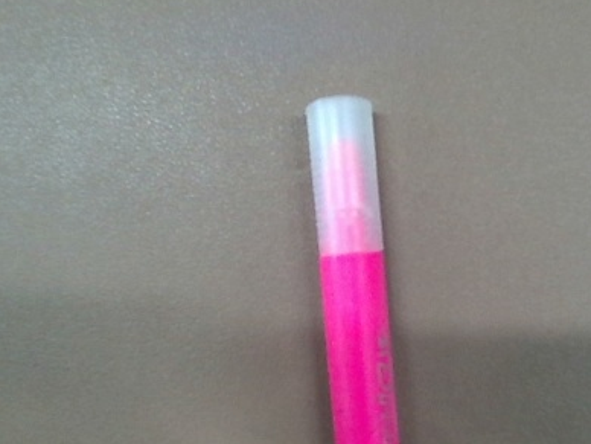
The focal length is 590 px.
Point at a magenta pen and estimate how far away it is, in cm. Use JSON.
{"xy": [338, 119], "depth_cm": 13.3}
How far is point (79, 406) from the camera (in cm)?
14.8
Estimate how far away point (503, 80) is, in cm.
14.1
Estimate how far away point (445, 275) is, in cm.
14.5
